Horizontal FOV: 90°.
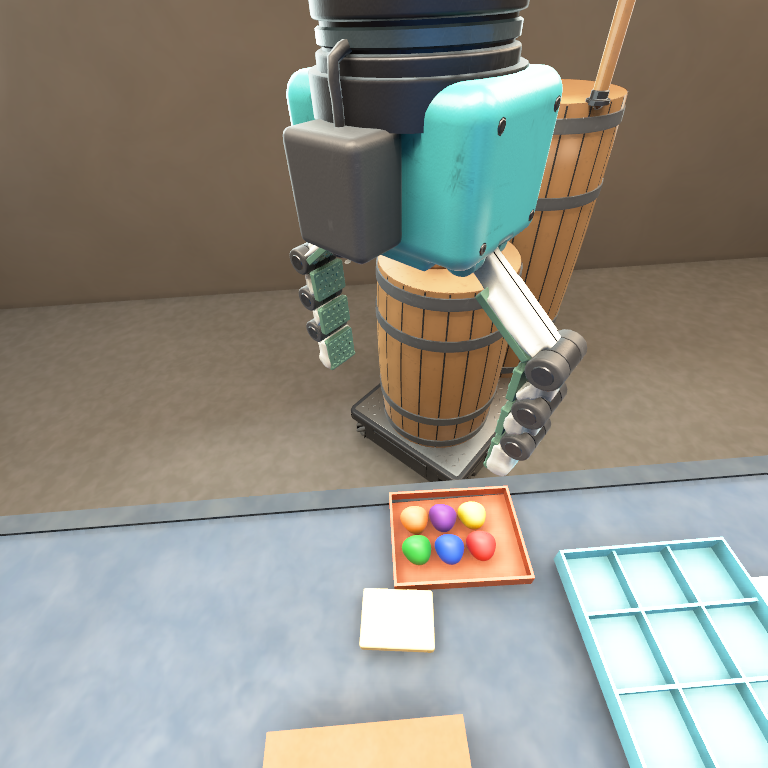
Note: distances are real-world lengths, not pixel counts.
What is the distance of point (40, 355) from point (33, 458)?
0.723 meters

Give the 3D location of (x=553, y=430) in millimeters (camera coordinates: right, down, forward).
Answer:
(654, 179, 1486)

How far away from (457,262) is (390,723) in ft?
1.044

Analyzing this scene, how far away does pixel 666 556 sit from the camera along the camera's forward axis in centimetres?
42.1

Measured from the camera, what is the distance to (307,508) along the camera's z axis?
1.608 ft

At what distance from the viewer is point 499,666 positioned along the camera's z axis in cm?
37.2

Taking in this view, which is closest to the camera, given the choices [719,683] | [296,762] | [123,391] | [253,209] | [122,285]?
[296,762]

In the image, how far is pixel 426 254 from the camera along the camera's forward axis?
132 millimetres

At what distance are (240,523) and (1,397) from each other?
1.982 metres

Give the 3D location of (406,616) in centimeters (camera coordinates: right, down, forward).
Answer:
(2.3, 23.7, 39.2)

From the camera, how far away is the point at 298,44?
4.996ft

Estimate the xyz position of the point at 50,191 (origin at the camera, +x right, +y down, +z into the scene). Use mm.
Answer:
(-1586, -916, 1832)

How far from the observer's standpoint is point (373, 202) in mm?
115

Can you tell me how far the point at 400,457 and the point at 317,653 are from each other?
94.6 centimetres

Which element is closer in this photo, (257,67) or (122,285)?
(257,67)

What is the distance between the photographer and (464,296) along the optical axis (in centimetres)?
85.2

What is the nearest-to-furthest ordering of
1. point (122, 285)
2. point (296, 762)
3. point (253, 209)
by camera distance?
point (296, 762)
point (253, 209)
point (122, 285)

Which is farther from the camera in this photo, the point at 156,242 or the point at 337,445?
the point at 156,242

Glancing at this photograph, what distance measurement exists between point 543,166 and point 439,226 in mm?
46

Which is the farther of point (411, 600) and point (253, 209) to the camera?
point (253, 209)

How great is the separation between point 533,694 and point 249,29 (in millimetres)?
2105

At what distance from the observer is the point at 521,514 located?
0.478 m

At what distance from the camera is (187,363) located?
1846mm
